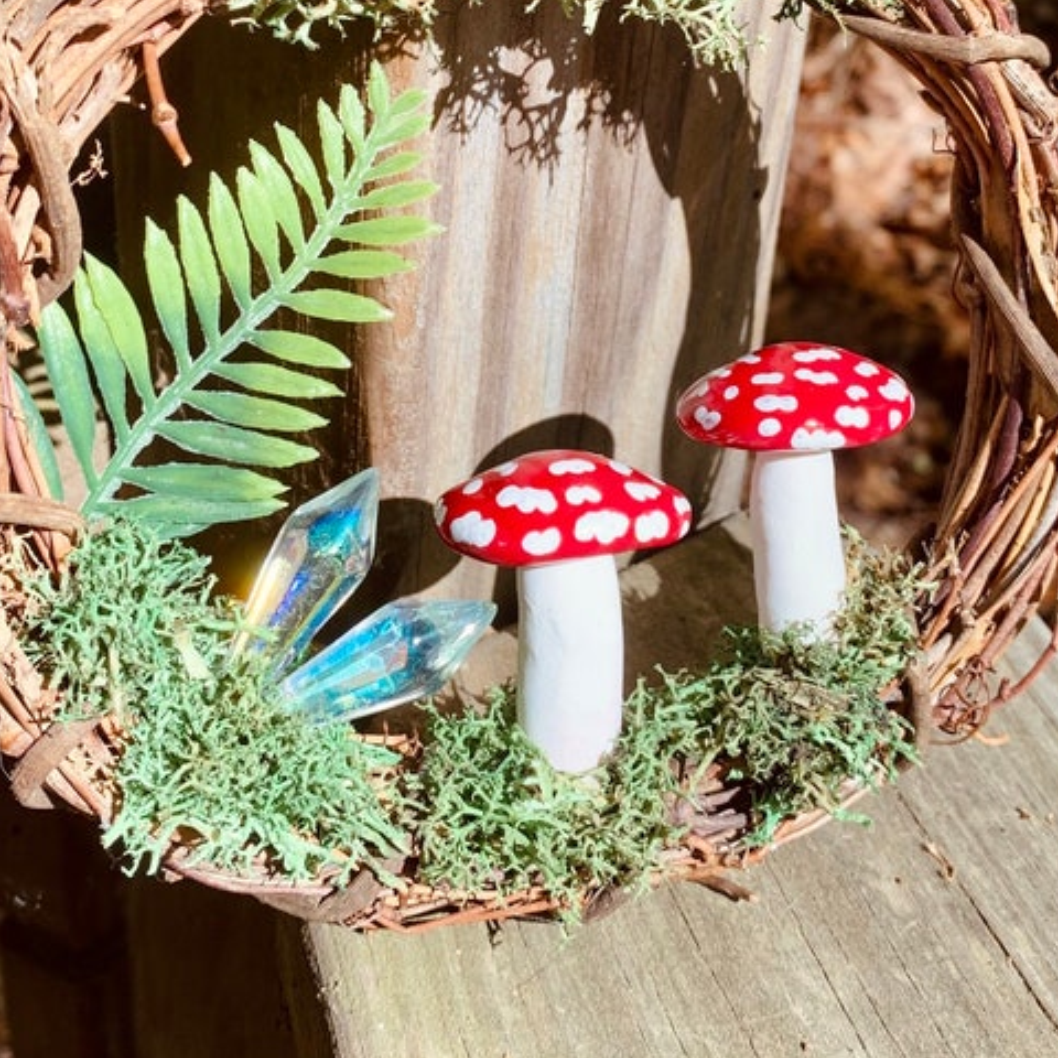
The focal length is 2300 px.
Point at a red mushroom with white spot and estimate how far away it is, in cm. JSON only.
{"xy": [565, 583], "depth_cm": 34.5}
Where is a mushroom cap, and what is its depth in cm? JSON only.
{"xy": [560, 510], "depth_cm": 33.2}
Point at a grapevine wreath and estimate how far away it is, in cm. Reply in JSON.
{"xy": [349, 212], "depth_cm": 34.2}
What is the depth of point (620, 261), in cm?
39.0
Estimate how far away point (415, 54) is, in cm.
34.6
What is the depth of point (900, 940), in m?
0.36
